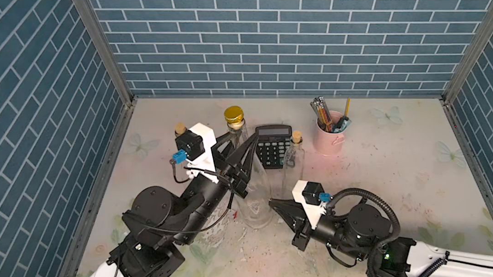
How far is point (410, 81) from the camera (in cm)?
122.6
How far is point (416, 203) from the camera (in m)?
0.97
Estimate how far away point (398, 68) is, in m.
1.18
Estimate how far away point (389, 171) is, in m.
1.03
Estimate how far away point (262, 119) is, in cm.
116.8
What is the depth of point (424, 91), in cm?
126.0
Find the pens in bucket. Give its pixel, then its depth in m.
(318, 104), 0.970 m
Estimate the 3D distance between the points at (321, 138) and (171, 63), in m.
0.58
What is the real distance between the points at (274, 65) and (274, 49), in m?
0.07
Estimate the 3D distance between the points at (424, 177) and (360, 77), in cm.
40.8
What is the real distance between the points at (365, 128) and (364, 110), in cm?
8.3
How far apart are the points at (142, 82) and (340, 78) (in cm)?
71.7
